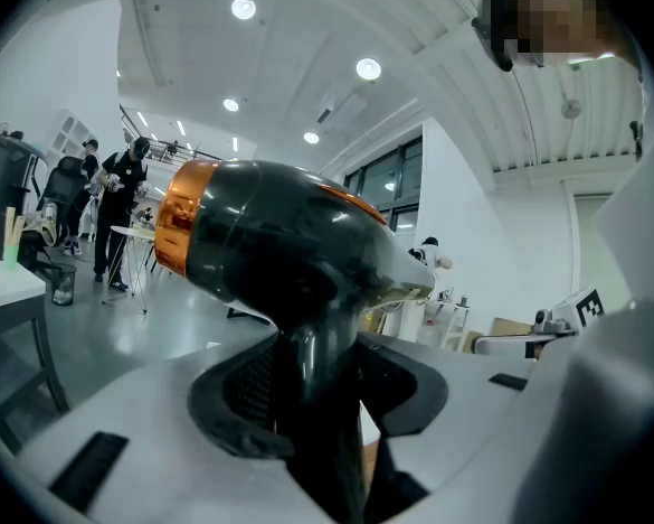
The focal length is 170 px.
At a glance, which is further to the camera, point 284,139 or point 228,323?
point 284,139

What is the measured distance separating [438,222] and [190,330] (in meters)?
3.484

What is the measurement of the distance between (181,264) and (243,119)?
764.5 cm

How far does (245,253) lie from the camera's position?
2.77 inches

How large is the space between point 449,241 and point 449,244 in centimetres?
5.5

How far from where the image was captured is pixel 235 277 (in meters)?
0.075

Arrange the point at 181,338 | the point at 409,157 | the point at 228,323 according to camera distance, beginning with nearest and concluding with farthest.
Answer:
the point at 181,338
the point at 228,323
the point at 409,157

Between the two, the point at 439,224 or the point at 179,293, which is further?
the point at 439,224

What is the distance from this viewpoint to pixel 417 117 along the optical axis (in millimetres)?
3017

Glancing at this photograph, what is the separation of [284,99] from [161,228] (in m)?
6.664

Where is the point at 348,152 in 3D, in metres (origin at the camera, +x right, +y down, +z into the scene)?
(0.766, -3.691, 5.017)

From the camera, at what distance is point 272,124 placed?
496.2 cm

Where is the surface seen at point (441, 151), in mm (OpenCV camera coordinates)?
(2238, -2068, 2512)

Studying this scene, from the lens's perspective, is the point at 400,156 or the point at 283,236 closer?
the point at 283,236

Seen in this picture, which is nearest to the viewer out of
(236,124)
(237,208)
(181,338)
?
(237,208)

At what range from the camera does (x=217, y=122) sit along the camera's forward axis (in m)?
4.478

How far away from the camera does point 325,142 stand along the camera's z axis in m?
5.532

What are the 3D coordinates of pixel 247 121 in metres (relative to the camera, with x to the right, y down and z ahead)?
(-2.966, -5.320, 4.713)

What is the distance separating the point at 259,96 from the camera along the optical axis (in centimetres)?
379.2

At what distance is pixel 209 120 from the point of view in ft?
14.099

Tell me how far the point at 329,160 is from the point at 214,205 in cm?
763.3

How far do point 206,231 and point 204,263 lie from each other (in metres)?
0.016

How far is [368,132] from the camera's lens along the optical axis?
3981mm
